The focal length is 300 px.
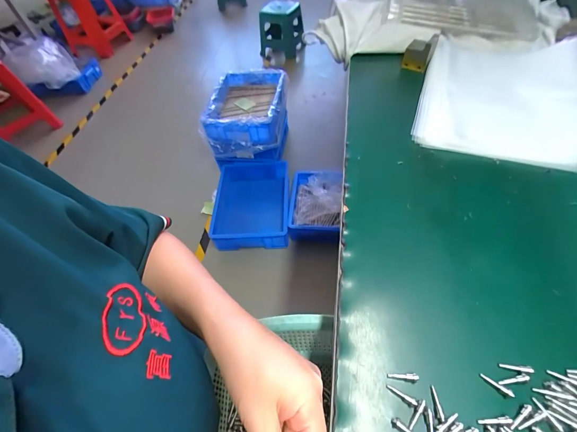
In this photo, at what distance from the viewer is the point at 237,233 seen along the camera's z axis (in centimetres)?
111.6

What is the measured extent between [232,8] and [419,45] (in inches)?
76.92

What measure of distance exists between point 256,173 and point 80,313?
1189mm

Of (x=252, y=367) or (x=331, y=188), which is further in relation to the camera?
(x=331, y=188)

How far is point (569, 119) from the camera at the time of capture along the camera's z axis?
0.427 m

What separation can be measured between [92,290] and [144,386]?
0.067 m

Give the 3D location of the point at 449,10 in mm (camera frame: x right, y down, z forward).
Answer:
(291, -372, 541)

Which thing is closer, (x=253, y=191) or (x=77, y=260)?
(x=77, y=260)

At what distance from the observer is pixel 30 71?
5.109 feet

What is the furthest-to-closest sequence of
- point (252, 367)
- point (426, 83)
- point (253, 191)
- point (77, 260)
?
1. point (253, 191)
2. point (426, 83)
3. point (252, 367)
4. point (77, 260)

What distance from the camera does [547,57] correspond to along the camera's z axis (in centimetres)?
47.1

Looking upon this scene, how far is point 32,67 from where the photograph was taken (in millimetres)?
1551

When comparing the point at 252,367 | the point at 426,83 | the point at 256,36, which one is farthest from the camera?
the point at 256,36

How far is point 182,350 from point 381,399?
6.60 inches

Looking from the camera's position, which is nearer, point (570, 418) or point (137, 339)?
point (137, 339)

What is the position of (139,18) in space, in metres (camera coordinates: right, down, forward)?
(-0.958, -1.275, 1.928)

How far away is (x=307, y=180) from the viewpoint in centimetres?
125.9

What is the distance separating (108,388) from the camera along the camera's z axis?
0.168 meters

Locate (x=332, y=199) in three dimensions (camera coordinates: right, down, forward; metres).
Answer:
(0.171, -0.063, 1.158)

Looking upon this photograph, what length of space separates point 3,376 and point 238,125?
1.105m

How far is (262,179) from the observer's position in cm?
134.1

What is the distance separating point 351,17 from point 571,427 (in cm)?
63.7

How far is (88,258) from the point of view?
19.6cm
